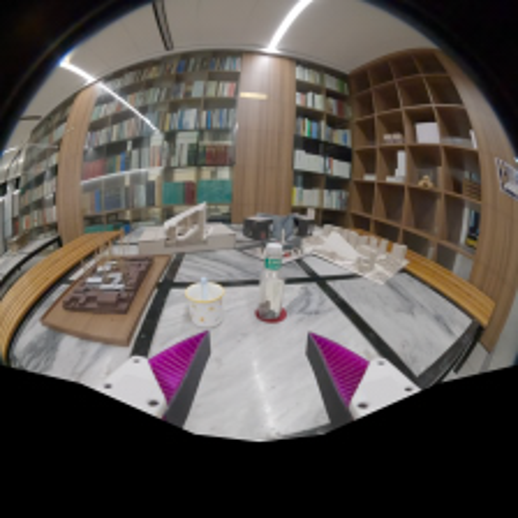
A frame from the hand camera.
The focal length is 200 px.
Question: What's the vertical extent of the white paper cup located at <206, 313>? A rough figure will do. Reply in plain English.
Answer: Its top is 3 inches up.

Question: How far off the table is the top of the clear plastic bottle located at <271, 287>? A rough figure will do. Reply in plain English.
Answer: Its top is 8 inches up.

